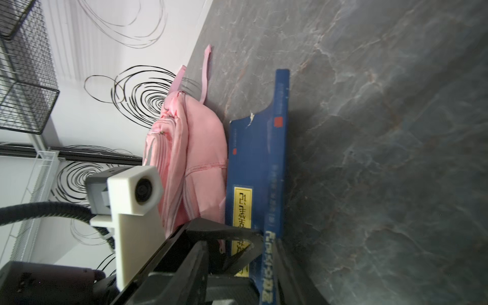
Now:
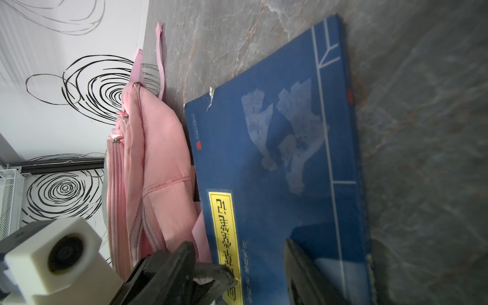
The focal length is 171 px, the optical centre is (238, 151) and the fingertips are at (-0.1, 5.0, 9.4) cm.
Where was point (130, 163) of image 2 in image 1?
[179, 146]
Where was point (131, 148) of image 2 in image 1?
[181, 135]
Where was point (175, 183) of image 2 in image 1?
[213, 168]
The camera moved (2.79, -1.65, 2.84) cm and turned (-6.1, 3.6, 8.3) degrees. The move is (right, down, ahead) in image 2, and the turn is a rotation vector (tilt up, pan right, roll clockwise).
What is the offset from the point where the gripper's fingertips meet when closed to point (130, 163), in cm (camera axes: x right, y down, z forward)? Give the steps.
In image 1: (179, 146)
Lens distortion: small
Corrected for the turn = (179, 146) rotated by (6.1, -3.6, -8.3) degrees = (165, 137)
Shift in x = 165 - 130 = 35 px
Pixels from centre = 165 - 238 = -73 px
Depth = (focal length * move right - pixels from centre * move ahead) / shift = (171 * 2.79 - (-73) * 2.84) / 35 = (477.09 - (-207.32)) / 35 = 684.41 / 35 = 19.6 cm
Right of the camera = (x - centre x) * depth / focal length = (130 - 238) * 19.6 / 171 = -12.4 cm
Down from the camera = (y - centre y) * depth / focal length = (163 - 151) * 19.6 / 171 = 1.4 cm
Offset = (right, down, depth) - fingertips = (-12.4, 1.4, 19.6) - (-0.1, 5.0, 9.4) = (-12.3, -3.6, 10.2) cm
Would the fingertips close on that exact spot? no
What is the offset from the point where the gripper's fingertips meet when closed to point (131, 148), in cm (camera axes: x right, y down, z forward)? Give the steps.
In image 1: (181, 135)
Lens distortion: small
Corrected for the turn = (181, 135) rotated by (6.1, -3.6, -8.3) degrees = (165, 125)
Shift in x = 165 - 131 = 34 px
Pixels from centre = 165 - 238 = -73 px
Depth = (focal length * move right - pixels from centre * move ahead) / shift = (171 * 2.79 - (-73) * 2.84) / 34 = (477.09 - (-207.32)) / 34 = 684.41 / 34 = 20.1 cm
Right of the camera = (x - centre x) * depth / focal length = (131 - 238) * 20.1 / 171 = -12.6 cm
Down from the camera = (y - centre y) * depth / focal length = (148 - 151) * 20.1 / 171 = -0.4 cm
Offset = (right, down, depth) - fingertips = (-12.6, -0.4, 20.1) - (-0.1, 5.0, 9.4) = (-12.5, -5.4, 10.7) cm
Would the fingertips close on that exact spot? no
